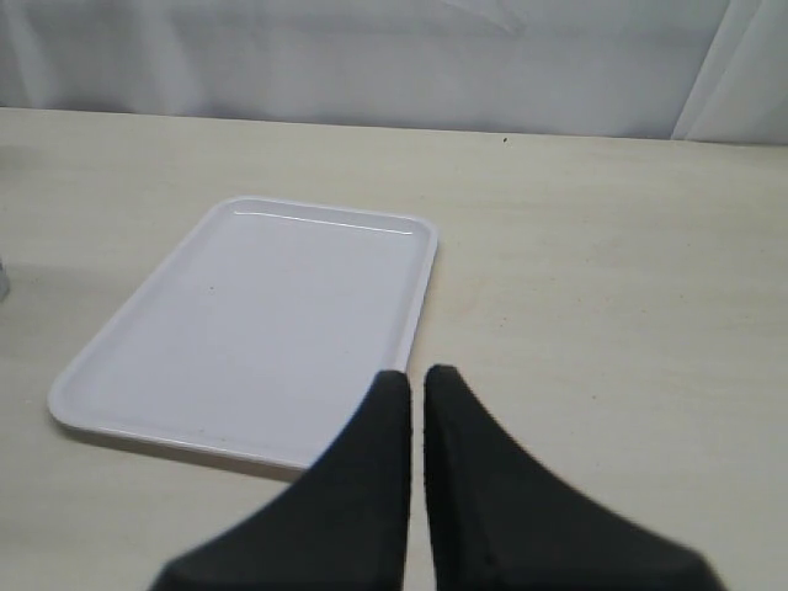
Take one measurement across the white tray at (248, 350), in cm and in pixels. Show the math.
Real size ≈ 19.5 cm
Opposite edges: (126, 303), (408, 352)
Apparent size = √((408 - 126)² + (352 - 303)²) = 286 px
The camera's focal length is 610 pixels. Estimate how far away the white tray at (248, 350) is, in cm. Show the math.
Depth = focal length · real size / apparent size = 610 · 19.5 / 286 = 41.6 cm
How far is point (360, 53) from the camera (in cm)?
65.0
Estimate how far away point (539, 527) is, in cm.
6.2
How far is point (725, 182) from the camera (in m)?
0.60
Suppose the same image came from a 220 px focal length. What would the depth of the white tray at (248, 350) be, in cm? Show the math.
Depth = focal length · real size / apparent size = 220 · 19.5 / 286 = 15.0 cm
